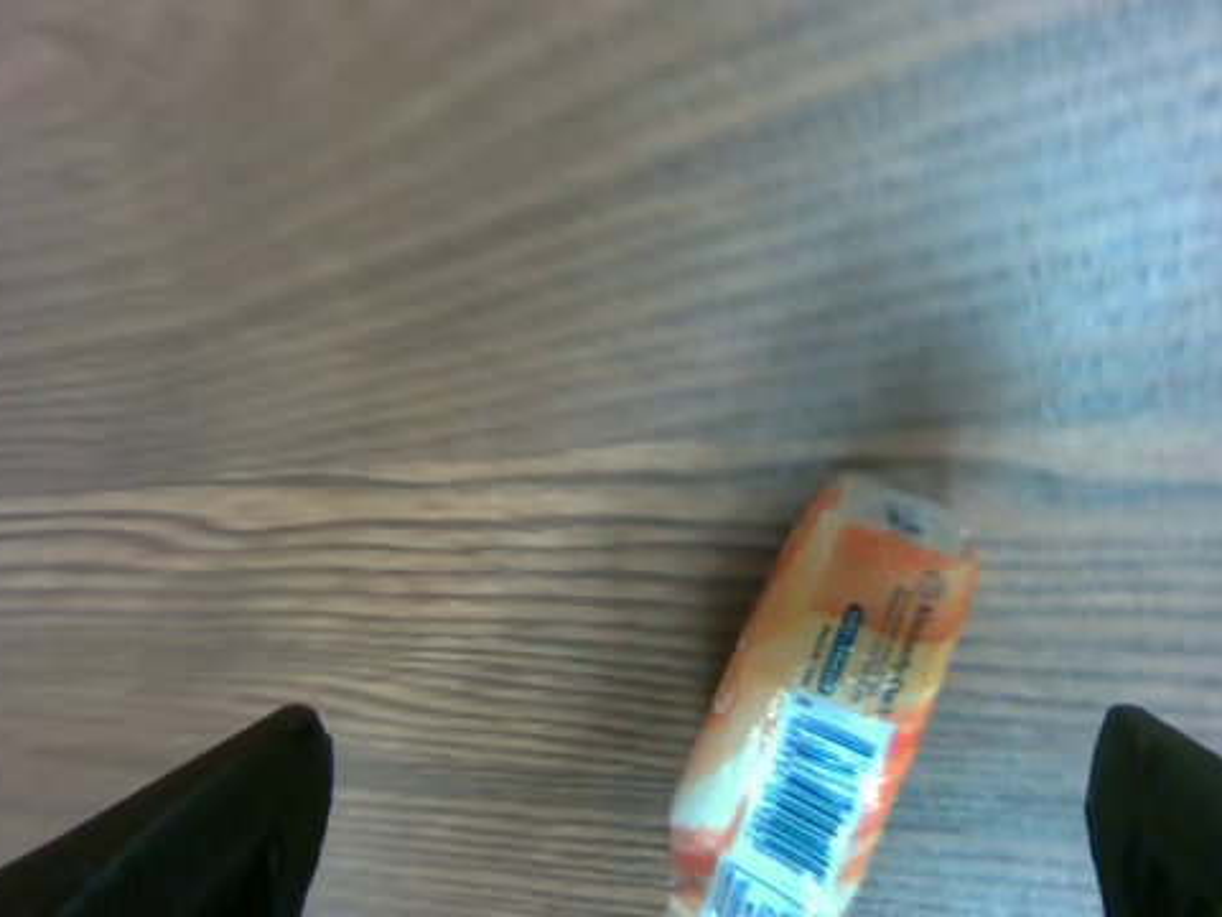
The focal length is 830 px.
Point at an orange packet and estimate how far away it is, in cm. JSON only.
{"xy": [823, 704], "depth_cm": 12.2}
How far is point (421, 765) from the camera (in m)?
0.202
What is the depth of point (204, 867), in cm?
7.1
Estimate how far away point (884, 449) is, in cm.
16.6
